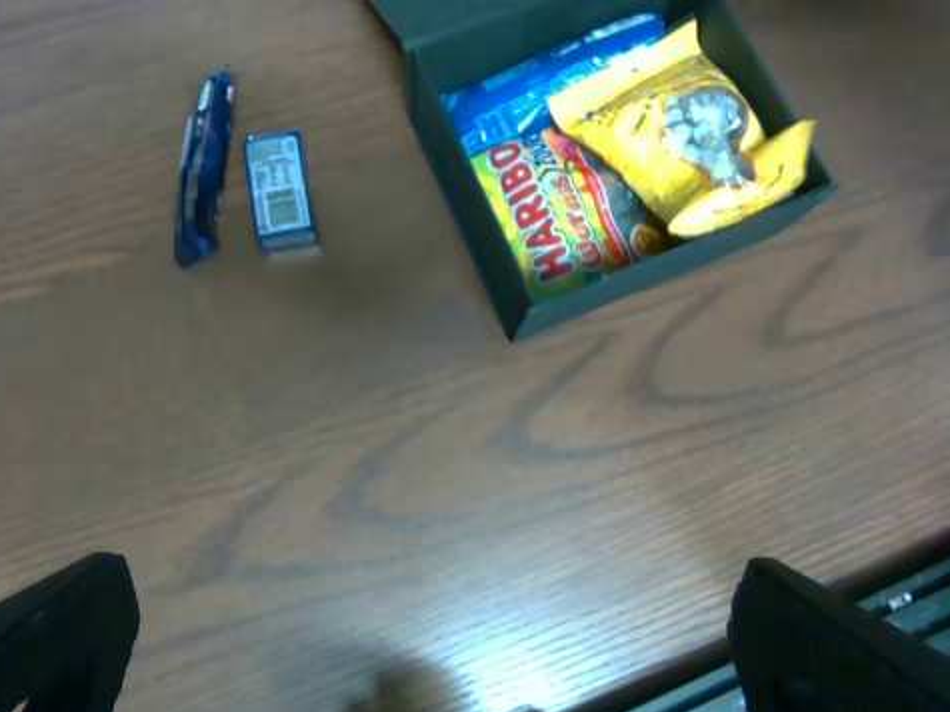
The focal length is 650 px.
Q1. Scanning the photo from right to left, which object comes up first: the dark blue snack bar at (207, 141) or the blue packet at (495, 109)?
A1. The blue packet

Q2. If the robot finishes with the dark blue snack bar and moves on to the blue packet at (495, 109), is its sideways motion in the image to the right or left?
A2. Right

